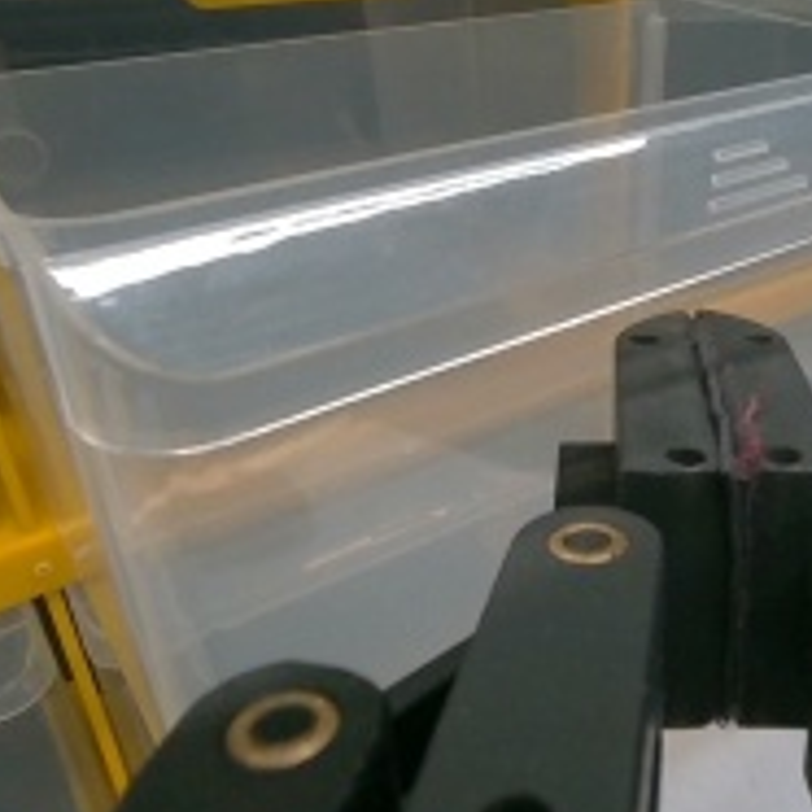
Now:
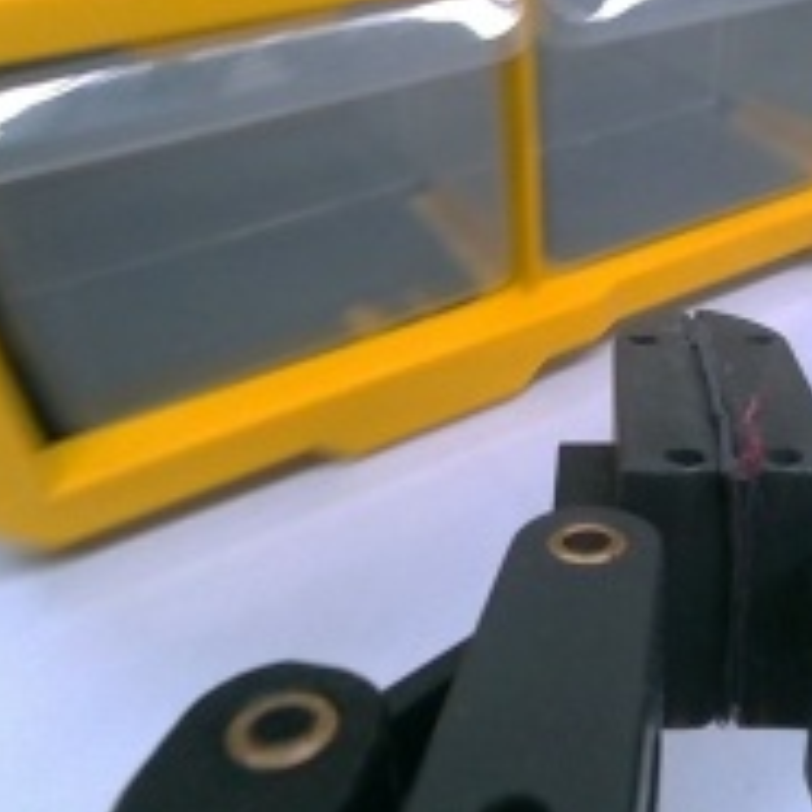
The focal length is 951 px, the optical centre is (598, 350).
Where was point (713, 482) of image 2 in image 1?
on the gripper
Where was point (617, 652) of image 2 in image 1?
on the gripper
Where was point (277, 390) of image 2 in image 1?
out of view
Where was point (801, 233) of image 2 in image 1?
hidden
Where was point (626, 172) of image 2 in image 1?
hidden
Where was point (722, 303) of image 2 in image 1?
hidden
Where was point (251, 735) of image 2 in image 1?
on the gripper
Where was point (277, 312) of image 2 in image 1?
out of view
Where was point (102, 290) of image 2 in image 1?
out of view
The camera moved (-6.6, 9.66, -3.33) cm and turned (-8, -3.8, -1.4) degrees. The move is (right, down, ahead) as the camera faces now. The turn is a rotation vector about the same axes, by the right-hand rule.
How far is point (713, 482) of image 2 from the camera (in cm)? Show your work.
In image 1: it moves with the camera, so can't triangulate
Depth ~ 8.5 cm
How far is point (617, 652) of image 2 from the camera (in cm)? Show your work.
In image 1: it moves with the camera, so can't triangulate
Depth ~ 6.2 cm
